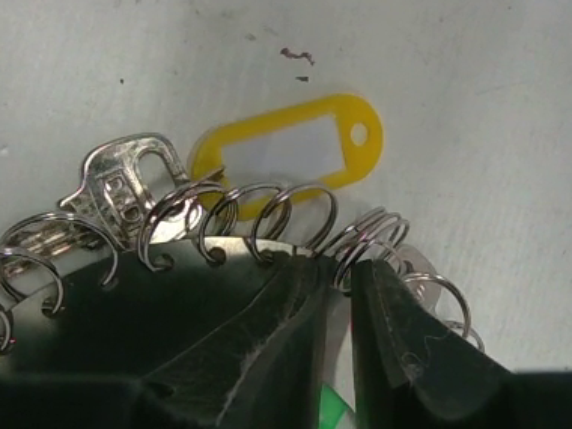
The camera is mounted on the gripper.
Check whether the yellow tag located at 315,140 measures more than 4 centimetres from side to side. No.
how long is the yellow tag located at 315,140 actually, not in the image
Report lengths in cm. 4.6 centimetres.
please estimate depth for the yellow tag located at 315,140
Report lengths in cm. 15.8 centimetres.
